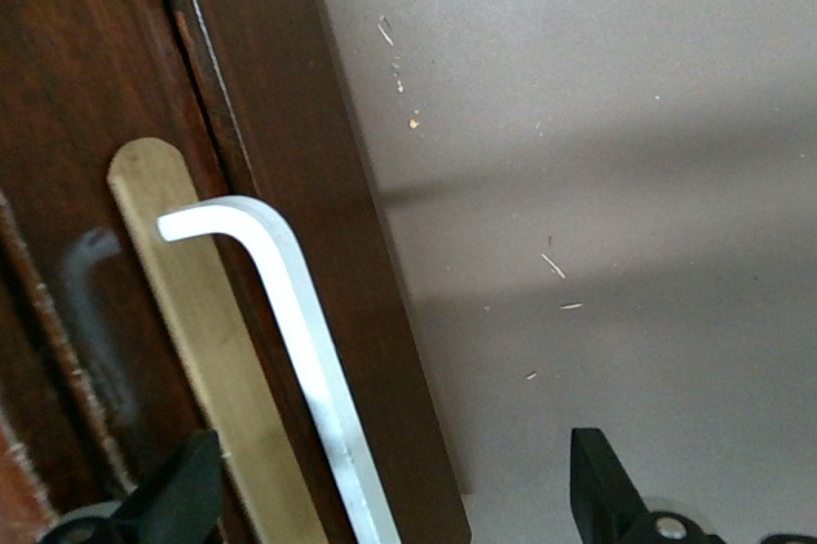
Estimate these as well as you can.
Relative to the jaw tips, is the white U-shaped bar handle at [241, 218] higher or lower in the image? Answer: higher
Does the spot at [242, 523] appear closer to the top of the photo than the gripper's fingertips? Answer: no
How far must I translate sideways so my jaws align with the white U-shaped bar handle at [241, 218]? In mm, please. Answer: 39 mm left
